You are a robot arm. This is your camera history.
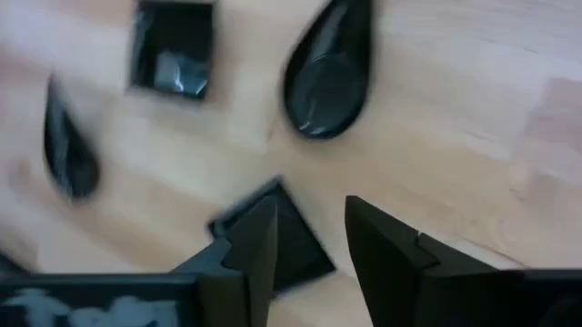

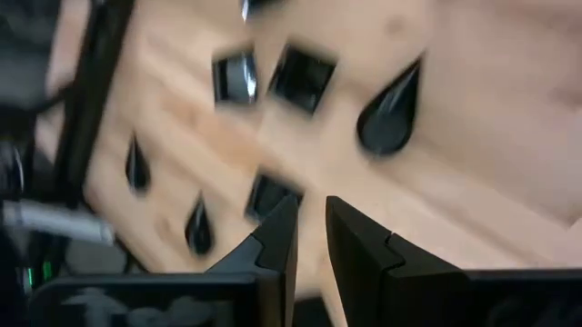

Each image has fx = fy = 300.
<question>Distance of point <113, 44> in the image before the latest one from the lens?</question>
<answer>Close to 8.5 in.</answer>
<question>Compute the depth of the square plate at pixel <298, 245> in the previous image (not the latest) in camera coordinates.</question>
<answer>Roughly 7.0 in.</answer>
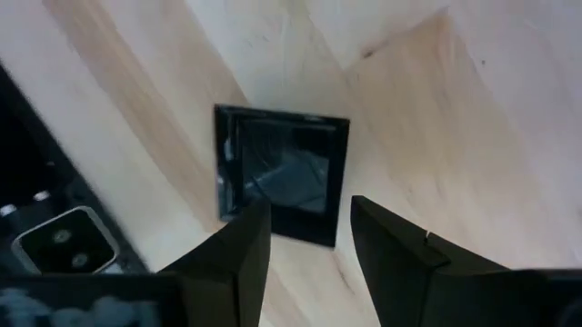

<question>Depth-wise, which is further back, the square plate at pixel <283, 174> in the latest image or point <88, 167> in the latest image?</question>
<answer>Point <88, 167> in the latest image, it's more distant.</answer>
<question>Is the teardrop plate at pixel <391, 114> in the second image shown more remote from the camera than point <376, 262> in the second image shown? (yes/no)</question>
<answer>Yes.</answer>
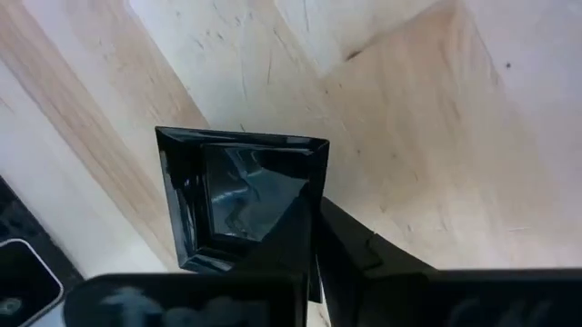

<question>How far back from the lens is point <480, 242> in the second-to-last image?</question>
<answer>The camera is 5.1 in from point <480, 242> in the second-to-last image.</answer>
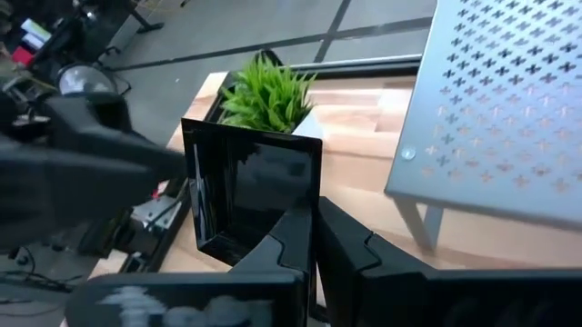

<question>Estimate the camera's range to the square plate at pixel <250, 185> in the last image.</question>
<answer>I'd estimate 4.9 in.</answer>
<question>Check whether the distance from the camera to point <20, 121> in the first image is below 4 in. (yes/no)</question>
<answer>No.</answer>
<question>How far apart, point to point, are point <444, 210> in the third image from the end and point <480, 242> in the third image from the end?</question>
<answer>I'd say 0.8 in.</answer>
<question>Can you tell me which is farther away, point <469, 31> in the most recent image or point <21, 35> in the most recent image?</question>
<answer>My answer is point <21, 35> in the most recent image.</answer>
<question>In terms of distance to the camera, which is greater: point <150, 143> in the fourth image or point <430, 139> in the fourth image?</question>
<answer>Point <150, 143> in the fourth image is deeper.</answer>
